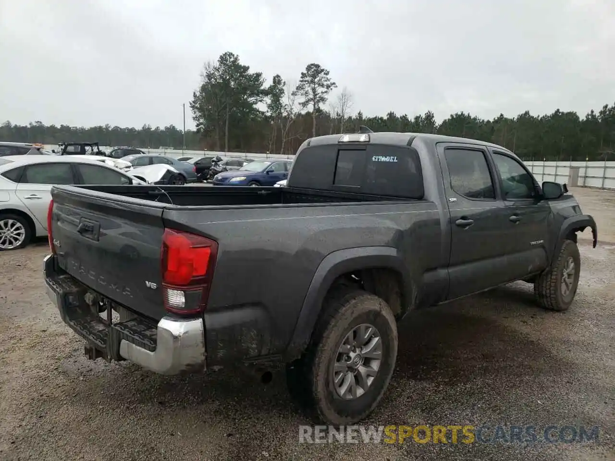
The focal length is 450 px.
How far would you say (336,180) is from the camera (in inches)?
169

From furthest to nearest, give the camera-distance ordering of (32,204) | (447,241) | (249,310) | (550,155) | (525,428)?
(550,155) → (32,204) → (447,241) → (525,428) → (249,310)

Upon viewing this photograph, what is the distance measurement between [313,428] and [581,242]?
30.6 feet

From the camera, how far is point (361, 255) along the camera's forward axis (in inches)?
112

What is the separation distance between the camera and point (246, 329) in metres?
2.39

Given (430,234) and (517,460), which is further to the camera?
(430,234)

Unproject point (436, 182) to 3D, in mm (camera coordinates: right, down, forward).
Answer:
(1022, -379, 3584)

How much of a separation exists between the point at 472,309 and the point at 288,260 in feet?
12.0

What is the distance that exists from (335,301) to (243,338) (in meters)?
0.71

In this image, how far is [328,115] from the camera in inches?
2499

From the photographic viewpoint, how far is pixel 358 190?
13.3 feet

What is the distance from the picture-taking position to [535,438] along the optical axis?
290 centimetres

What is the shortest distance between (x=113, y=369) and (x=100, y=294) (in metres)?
1.11

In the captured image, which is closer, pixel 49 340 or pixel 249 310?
pixel 249 310

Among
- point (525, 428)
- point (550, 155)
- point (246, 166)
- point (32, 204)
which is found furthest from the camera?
point (550, 155)

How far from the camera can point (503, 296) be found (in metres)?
6.00

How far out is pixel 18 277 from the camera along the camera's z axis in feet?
19.6

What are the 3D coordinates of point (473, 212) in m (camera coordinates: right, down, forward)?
(1.39, -0.15, 3.79)

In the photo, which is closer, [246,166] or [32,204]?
[32,204]

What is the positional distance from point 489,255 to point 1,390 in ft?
13.2

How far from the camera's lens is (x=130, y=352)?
2.42 m

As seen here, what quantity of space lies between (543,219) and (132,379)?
164 inches

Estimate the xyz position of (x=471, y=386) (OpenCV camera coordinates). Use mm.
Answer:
(1277, 1217, 3520)
